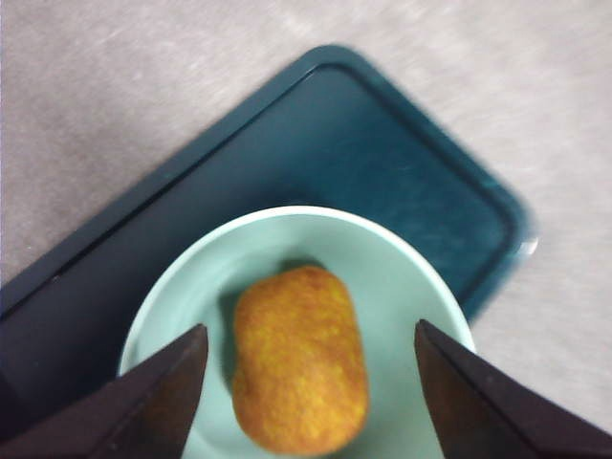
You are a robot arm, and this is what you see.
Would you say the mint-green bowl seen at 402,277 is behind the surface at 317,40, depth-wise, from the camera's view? Nope.
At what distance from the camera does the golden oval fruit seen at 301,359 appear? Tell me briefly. 161 mm, roughly.
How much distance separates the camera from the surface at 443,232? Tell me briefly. Roughly 233 mm.
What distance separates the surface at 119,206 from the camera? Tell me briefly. 209 mm from the camera.
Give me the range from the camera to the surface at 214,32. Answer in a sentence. I'd estimate 252 mm.
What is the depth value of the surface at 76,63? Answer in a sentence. It's about 234 mm away.
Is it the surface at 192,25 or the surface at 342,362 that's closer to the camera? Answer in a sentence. The surface at 342,362 is nearer.
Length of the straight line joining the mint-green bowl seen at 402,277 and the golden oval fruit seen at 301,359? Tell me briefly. ~52 mm
